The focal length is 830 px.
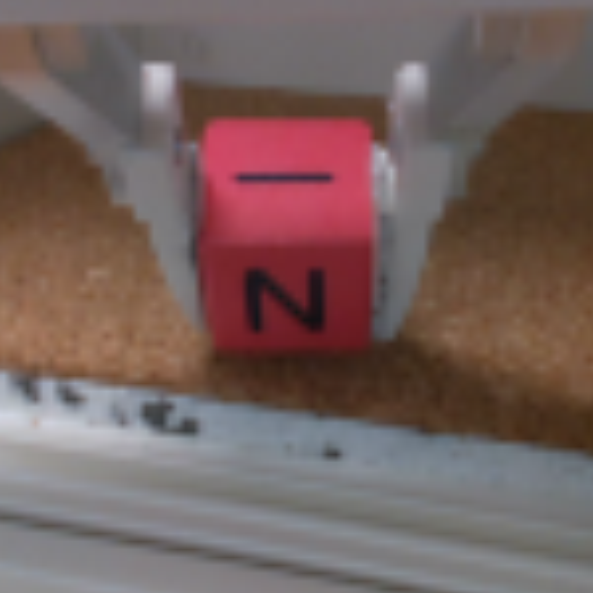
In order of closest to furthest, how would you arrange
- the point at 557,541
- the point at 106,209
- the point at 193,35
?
the point at 557,541, the point at 106,209, the point at 193,35

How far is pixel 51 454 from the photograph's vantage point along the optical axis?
17.5 cm

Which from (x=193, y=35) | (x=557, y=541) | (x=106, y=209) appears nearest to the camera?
(x=557, y=541)

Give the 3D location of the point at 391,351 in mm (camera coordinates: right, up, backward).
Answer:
(22, -13, -188)

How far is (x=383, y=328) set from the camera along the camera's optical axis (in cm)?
18.8

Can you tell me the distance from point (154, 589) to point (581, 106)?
1.074ft

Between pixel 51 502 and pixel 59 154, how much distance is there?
193mm

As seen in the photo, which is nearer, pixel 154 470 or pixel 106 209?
pixel 154 470

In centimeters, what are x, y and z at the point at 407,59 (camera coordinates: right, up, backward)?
(5.5, 11.8, -41.1)

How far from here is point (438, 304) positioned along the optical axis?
210mm

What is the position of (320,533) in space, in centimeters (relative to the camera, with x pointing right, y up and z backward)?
(0.4, -4.4, -15.4)

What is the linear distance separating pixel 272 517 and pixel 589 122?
283 millimetres

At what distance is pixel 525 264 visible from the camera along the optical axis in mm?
233

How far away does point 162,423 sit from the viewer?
17.9 centimetres

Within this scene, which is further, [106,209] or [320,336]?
[106,209]

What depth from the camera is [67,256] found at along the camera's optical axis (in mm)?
236

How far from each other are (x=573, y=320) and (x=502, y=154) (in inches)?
5.64

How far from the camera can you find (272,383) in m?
0.177

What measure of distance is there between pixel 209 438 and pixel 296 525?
1.20 inches

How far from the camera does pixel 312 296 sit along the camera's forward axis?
178mm

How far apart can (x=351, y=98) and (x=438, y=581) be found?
12.10 inches

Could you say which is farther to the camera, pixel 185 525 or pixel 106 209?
pixel 106 209

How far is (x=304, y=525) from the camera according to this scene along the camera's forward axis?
15.6 centimetres
